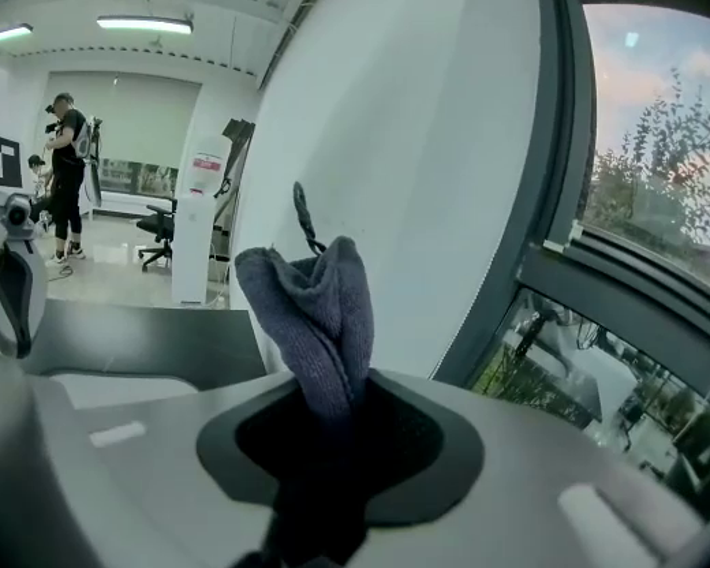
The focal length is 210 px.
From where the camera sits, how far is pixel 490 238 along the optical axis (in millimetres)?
258

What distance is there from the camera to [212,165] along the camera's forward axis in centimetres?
113.3

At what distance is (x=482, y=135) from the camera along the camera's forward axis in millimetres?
164

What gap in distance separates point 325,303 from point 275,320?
2.3 centimetres

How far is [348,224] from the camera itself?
216 millimetres

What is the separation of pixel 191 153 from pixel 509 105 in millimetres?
1693

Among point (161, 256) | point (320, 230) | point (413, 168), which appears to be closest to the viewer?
point (413, 168)

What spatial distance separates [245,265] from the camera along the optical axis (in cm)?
8.7

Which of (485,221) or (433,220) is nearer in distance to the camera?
(433,220)

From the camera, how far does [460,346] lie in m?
0.34

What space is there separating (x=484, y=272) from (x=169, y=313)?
590 mm

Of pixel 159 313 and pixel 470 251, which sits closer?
pixel 470 251

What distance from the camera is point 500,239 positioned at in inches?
11.04

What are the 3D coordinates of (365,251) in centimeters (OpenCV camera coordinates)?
(1.0, -3.0, 19.2)

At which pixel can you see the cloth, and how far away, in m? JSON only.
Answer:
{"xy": [317, 298], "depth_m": 0.089}

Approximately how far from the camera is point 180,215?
3.703 feet

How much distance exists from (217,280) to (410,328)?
84.98 inches

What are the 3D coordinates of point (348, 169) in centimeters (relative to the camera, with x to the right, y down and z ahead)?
(-0.6, -13.5, 22.3)
